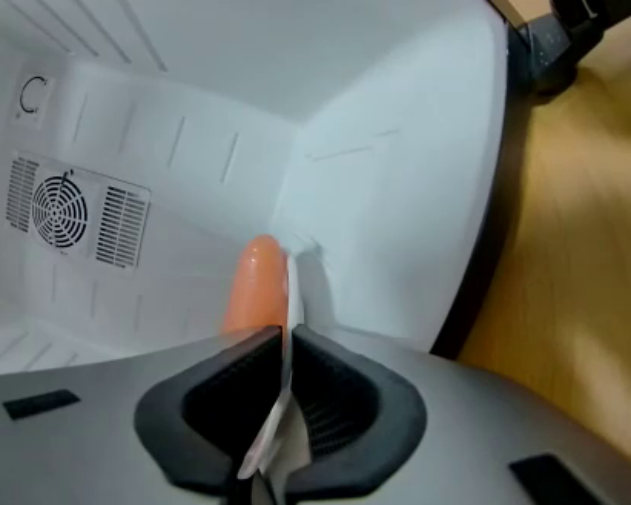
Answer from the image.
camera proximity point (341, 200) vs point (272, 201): point (341, 200)
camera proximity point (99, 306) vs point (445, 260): point (445, 260)
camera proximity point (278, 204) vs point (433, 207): point (433, 207)
